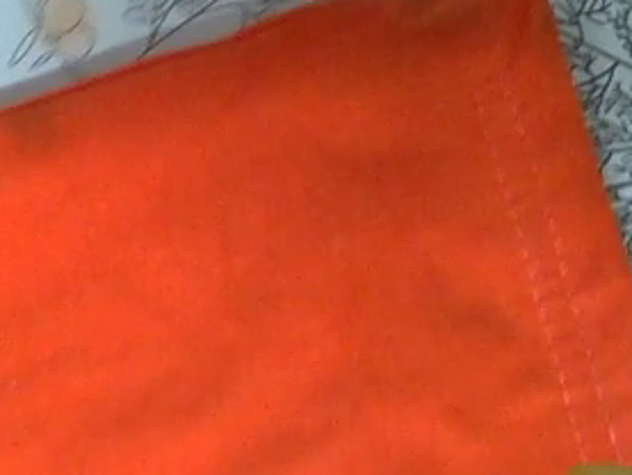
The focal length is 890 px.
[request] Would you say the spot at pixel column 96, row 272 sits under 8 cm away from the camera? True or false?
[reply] false
